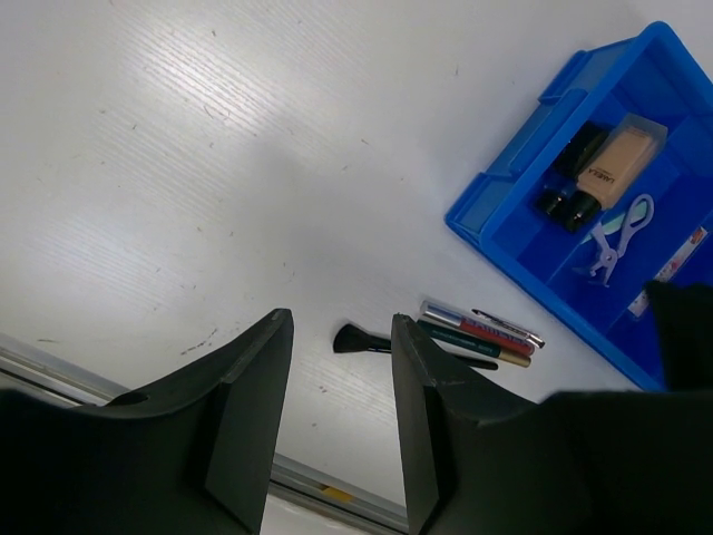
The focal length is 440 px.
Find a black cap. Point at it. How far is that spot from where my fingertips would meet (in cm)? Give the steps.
Where the fingertips would meet: at (338, 320), depth ≈ 14.9 cm
Black cap: at (583, 206), depth ≈ 34.6 cm
Ahead = object depth − fingertip depth = 34.6 − 14.9 = 19.7 cm
Right of the fingertips ≈ 18.6 cm
Down from the fingertips ≈ -6.8 cm
Distance = √(ahead² + right² + down²) = √(19.7² + 18.6² + (-6.8)²) = 27.9 cm
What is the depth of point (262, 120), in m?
0.347
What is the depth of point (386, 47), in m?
0.347
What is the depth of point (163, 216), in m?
0.354
